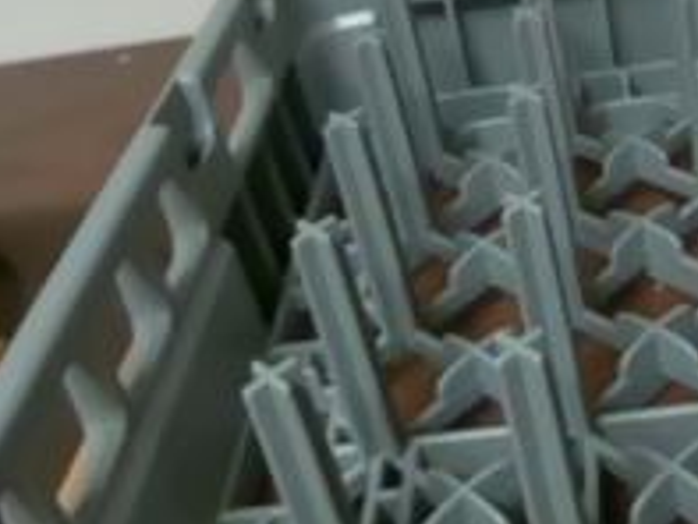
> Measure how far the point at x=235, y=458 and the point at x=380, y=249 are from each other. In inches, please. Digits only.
2.8
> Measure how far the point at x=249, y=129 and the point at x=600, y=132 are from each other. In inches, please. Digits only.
5.3
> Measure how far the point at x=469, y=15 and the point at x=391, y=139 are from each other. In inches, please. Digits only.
2.9
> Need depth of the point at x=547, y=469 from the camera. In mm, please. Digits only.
251
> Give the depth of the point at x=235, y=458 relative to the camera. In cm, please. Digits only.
34.2
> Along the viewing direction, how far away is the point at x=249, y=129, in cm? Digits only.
40.2
